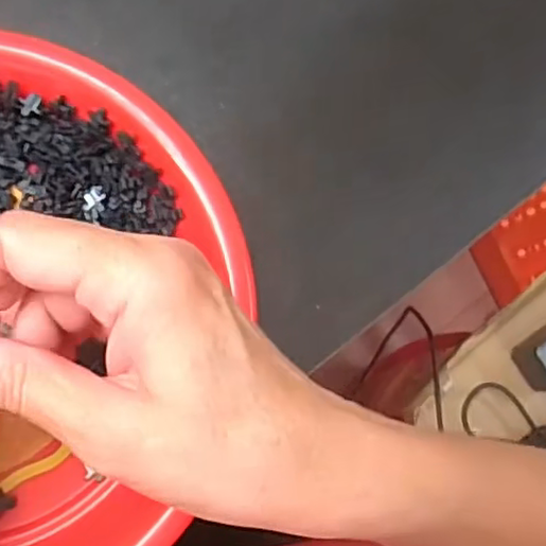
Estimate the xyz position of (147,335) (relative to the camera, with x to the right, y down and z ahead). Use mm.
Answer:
(-33, 17, 178)

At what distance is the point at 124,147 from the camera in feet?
0.920

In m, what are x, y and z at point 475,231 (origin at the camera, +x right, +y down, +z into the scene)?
(0.092, -0.019, 0.326)

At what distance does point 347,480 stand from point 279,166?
159 mm

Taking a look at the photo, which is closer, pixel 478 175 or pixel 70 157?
pixel 70 157

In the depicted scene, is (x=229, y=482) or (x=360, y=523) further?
(x=360, y=523)

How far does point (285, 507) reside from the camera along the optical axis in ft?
0.606

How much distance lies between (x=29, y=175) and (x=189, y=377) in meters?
0.145

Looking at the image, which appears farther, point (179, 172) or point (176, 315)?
point (179, 172)

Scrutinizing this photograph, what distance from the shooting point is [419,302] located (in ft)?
3.965

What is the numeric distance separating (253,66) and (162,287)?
0.177 meters

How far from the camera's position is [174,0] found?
0.321 metres

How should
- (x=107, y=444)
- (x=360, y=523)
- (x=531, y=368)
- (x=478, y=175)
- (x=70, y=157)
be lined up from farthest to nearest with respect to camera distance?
(x=531, y=368) > (x=478, y=175) > (x=70, y=157) > (x=360, y=523) > (x=107, y=444)

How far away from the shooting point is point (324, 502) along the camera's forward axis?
19.1cm

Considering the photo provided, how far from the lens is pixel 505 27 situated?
0.347 meters

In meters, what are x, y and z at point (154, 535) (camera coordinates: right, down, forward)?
(-0.045, 0.100, 0.253)

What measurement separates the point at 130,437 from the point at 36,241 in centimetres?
6.0

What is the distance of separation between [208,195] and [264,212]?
3.4 cm

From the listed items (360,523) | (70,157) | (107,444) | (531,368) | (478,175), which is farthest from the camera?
(531,368)

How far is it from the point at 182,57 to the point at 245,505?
213 millimetres

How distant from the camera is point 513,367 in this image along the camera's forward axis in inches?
30.09

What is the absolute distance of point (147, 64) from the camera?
30.9cm

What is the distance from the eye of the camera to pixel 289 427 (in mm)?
185
